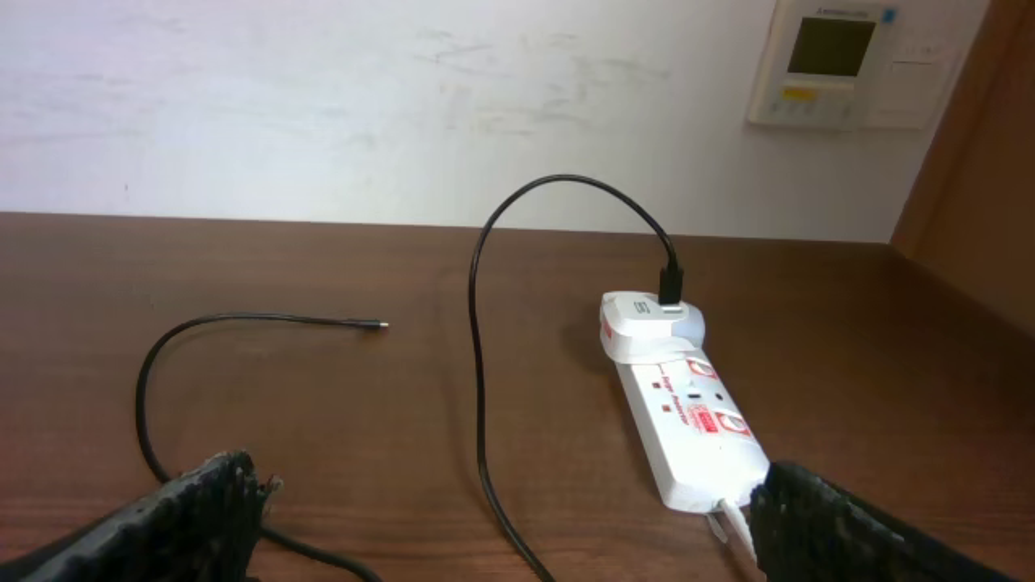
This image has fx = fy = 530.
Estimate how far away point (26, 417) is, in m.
0.325
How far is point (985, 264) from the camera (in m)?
0.562
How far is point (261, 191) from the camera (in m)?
0.590
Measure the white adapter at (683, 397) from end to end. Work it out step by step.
Actual size ≈ 15.6 cm
Edges: (643, 293), (725, 506)
Size in pixels = √((725 - 643)² + (506 - 293)²) = 228 px
